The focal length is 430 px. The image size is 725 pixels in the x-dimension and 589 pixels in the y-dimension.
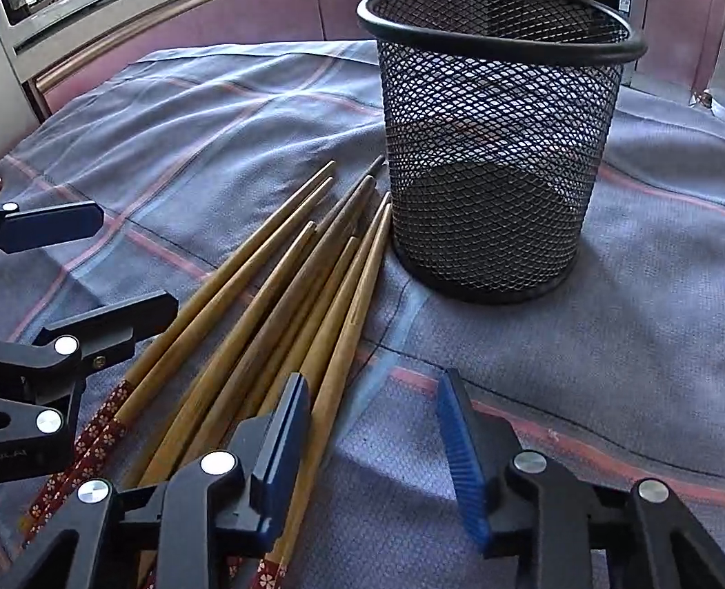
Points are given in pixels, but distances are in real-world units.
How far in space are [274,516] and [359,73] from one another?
0.966 ft

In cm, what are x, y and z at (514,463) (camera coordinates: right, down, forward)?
(3.0, 3.4, 7.6)

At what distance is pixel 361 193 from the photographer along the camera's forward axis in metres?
0.19

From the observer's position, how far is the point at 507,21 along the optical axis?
0.439 feet

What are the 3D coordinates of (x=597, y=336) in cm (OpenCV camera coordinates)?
(8.4, 1.6, 13.5)

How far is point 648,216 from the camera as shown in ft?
0.55

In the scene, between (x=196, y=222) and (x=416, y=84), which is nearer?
(x=416, y=84)

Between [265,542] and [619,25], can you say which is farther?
[619,25]

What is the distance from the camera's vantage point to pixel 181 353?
0.15 meters

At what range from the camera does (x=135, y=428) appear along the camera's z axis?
134 millimetres

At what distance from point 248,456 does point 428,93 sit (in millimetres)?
100

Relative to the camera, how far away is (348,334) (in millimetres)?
145

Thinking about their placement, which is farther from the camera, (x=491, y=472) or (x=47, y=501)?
(x=47, y=501)

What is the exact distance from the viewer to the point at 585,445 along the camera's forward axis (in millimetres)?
112

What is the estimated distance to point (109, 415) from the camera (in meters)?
0.13

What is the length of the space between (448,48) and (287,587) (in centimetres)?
14.6

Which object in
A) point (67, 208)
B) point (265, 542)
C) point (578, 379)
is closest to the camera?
point (265, 542)

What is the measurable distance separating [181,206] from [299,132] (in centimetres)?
8.3

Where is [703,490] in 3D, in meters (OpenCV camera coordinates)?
(0.109, 0.065, 0.092)

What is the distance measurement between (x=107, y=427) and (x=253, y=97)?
0.24 m

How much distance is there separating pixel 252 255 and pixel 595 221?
0.15 m

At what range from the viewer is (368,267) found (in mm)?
161

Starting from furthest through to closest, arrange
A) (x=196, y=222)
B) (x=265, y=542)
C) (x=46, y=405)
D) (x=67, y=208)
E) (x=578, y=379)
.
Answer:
(x=196, y=222), (x=67, y=208), (x=578, y=379), (x=46, y=405), (x=265, y=542)
